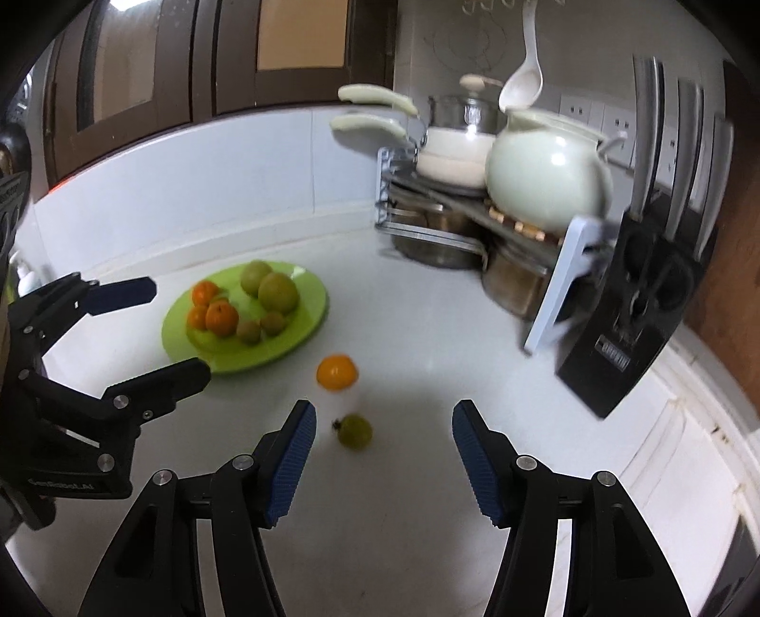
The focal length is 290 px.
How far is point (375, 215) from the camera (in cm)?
55.6
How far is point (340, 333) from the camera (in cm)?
33.7
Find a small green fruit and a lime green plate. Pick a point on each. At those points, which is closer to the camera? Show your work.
Small green fruit: pixel (355, 431), depth ≈ 21.7 cm
Lime green plate: pixel (225, 354), depth ≈ 28.4 cm
Compare the depths: 21.7 < 28.4
Answer: small green fruit
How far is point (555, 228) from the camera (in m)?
0.26
